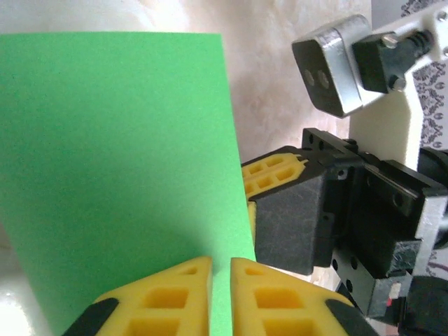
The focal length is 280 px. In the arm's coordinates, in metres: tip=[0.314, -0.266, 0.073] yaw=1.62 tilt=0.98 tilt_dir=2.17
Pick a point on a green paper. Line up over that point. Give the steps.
Green paper: pixel (122, 189)
Going straight down, the gripper lands at: (215, 269)
Offset right in the image ~ -0.030 m
Offset up in the image ~ 0.028 m
Image right, in the arm's axes = (cos(yaw), sin(yaw)) = (cos(1.62), sin(1.62)) = (-0.049, 0.999)
Image up, in the arm's axes = (-sin(yaw), cos(yaw)) = (-0.999, -0.049)
Move = offset right * image right + offset up * image up = -0.030 * (-0.049, 0.999) + 0.028 * (-0.999, -0.049) = (-0.027, -0.031) m
Target = tip + move = (0.314, -0.266) + (-0.027, -0.031) = (0.287, -0.297) m
Length of the move = sqrt((-0.027)**2 + (-0.031)**2) = 0.041 m
Lined up before moving (within 0.02 m)? 0.041 >= 0.02, so no
